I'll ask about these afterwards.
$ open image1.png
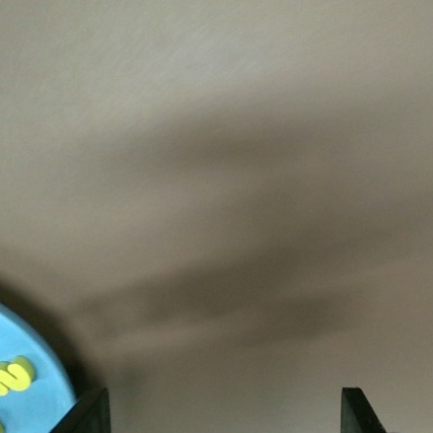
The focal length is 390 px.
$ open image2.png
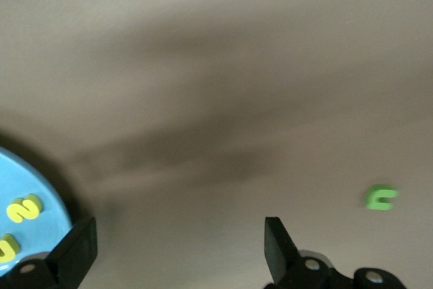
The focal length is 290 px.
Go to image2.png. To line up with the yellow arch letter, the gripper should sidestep left.
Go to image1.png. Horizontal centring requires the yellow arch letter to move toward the right.
